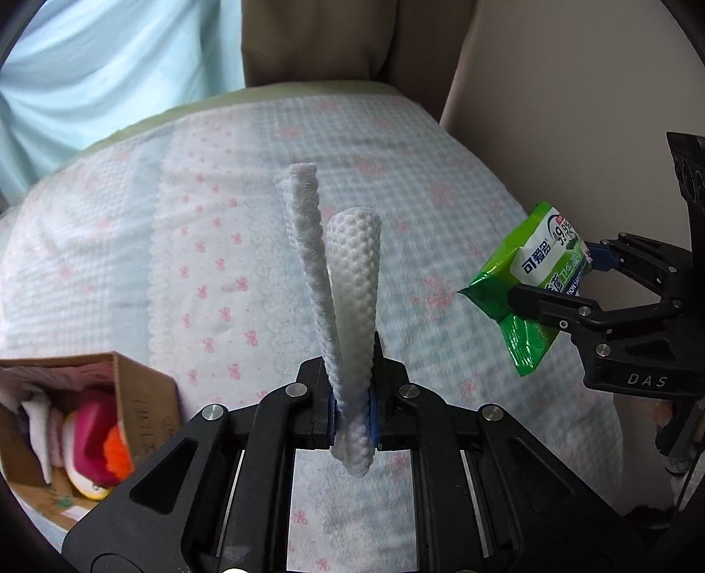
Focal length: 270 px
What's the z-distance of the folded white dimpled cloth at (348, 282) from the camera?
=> 0.089 metres.
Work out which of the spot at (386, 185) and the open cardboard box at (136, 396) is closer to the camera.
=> The open cardboard box at (136, 396).
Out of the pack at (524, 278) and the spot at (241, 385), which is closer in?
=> The pack at (524, 278).
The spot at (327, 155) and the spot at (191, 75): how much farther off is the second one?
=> 0.188 metres.
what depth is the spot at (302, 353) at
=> 0.246 metres.
